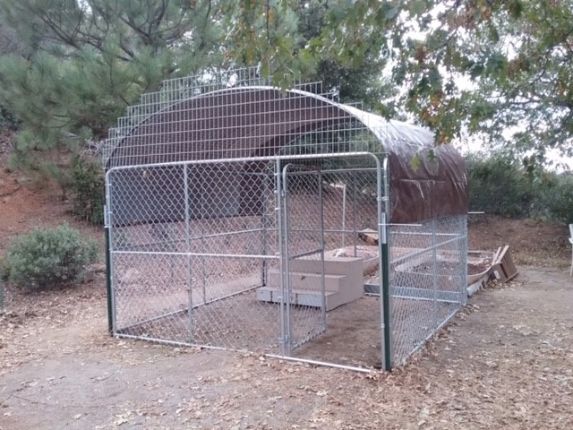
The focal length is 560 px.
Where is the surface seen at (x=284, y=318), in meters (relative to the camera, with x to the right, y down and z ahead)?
(-0.02, 1.05, 5.68)

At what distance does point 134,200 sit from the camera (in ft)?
23.6

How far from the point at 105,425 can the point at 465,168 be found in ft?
19.4

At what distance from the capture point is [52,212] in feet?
44.1

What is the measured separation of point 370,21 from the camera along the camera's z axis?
3.80 meters

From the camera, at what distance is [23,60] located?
11.3 meters

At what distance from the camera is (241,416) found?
439 cm

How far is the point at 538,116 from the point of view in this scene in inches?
469

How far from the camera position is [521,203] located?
16.2 m

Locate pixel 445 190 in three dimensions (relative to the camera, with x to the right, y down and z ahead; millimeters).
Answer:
(1942, -301, 6809)

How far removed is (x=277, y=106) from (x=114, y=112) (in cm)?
555

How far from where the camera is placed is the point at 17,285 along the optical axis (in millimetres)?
9203

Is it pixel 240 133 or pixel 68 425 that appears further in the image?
pixel 240 133

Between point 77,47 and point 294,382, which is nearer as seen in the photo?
point 294,382

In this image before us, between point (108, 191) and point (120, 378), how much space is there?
2.27 metres

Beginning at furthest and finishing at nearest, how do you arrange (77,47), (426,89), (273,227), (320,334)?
(77,47), (273,227), (320,334), (426,89)

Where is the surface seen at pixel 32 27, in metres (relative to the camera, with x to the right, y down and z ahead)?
(-5.30, -3.91, 11.62)

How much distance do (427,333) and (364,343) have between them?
0.82 m

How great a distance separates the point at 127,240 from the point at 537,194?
37.6ft

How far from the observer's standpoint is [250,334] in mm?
6660

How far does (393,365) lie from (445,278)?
3.76 metres

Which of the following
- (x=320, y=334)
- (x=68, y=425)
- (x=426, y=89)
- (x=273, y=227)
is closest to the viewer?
(x=426, y=89)
